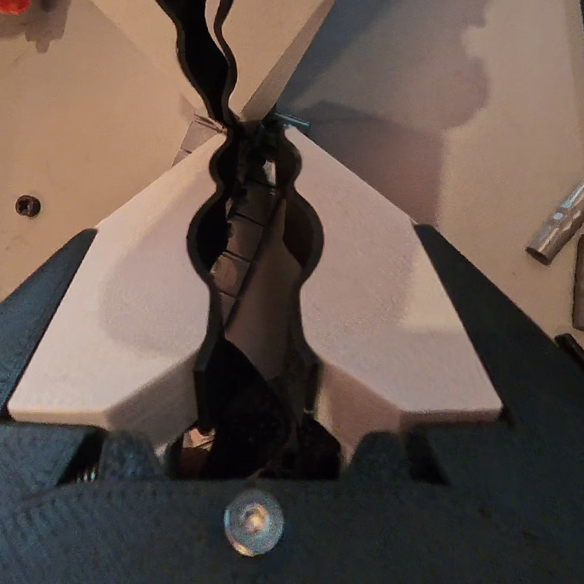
farther item, pixel (177, 208) vs pixel (266, 440): pixel (266, 440)
measured depth of pixel (242, 457): 15.6 cm
straight-line distance pixel (113, 116) to pixel (173, 292): 11.0 cm
real distance pixel (266, 440) to pixel (110, 314): 8.8 cm
pixel (113, 116) camera depth: 16.0 cm
